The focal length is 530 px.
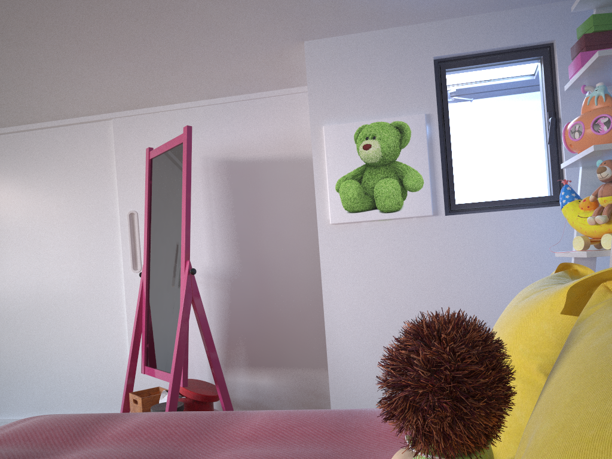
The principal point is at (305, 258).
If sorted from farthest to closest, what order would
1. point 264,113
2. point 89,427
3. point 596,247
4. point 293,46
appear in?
1. point 264,113
2. point 293,46
3. point 596,247
4. point 89,427

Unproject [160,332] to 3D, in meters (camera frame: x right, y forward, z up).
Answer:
(-0.69, 2.50, -0.35)

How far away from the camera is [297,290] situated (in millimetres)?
2794

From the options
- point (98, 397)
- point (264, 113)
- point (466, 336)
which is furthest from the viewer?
point (98, 397)

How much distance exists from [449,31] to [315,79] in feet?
2.01

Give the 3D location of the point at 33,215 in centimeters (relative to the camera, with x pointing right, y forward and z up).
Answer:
(-161, 312, 25)

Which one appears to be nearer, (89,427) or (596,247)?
(89,427)

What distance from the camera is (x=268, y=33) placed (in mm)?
2341

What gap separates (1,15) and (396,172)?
1769 mm

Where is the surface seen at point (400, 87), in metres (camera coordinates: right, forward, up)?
(0.41, 2.32, 0.75)

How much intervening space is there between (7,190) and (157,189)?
1185mm

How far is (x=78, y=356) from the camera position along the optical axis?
3.07 metres

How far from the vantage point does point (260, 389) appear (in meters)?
2.84

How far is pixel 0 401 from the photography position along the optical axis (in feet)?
10.4

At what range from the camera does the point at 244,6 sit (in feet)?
7.10

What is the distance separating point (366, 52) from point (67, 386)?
2464 millimetres

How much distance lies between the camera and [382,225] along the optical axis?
234 centimetres

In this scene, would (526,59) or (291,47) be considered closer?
(526,59)

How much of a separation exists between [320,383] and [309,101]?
142 centimetres

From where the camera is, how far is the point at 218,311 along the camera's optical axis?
2881 mm

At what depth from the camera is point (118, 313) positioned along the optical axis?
302cm

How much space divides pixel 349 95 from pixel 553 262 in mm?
1132

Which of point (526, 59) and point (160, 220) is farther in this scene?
point (160, 220)
